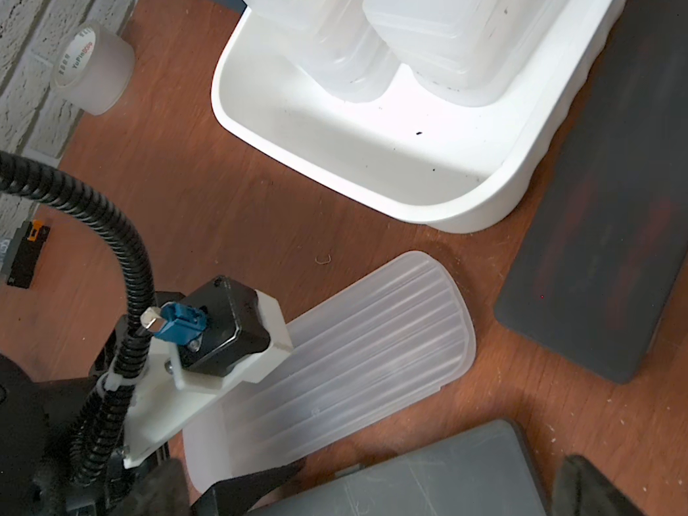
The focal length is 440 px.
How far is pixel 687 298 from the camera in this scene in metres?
0.201

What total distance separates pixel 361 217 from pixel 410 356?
0.099 meters

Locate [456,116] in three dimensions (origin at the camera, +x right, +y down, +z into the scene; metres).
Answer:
(0.077, -0.090, 0.290)

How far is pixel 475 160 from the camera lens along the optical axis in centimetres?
27.6

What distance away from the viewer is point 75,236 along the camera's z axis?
1.669 feet

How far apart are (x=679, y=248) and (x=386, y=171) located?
175 millimetres

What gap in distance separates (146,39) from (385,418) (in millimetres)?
512

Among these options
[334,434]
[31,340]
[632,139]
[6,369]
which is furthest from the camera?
[31,340]

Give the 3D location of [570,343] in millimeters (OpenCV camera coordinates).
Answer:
(108, 37, 204)

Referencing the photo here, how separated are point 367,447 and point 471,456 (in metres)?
0.075

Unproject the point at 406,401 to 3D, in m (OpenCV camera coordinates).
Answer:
(0.038, 0.078, 0.263)

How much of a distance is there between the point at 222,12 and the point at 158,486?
0.500m

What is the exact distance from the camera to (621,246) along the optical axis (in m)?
0.203

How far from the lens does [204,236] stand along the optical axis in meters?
0.399

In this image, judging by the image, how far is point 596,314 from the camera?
0.661 ft

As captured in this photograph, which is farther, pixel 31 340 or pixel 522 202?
pixel 31 340

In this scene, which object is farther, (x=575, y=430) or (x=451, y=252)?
(x=451, y=252)

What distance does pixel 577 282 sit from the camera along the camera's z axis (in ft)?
0.686

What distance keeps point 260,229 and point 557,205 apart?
229 millimetres

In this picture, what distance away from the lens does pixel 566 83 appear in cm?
18.8

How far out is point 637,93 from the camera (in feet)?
0.699

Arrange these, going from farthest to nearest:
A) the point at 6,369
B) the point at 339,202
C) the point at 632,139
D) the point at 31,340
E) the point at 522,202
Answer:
the point at 31,340
the point at 339,202
the point at 522,202
the point at 632,139
the point at 6,369

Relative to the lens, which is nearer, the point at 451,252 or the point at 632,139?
the point at 632,139
